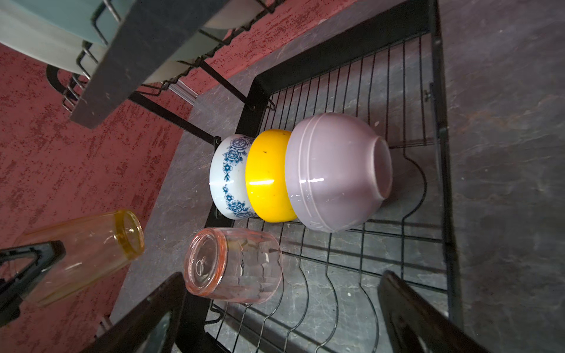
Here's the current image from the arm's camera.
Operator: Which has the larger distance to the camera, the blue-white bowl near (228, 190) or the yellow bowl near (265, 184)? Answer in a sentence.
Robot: The blue-white bowl is the farther one.
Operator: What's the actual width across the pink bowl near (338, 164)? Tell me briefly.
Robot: 97 millimeters wide.
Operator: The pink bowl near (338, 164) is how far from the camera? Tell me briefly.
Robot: Close to 156 millimeters.
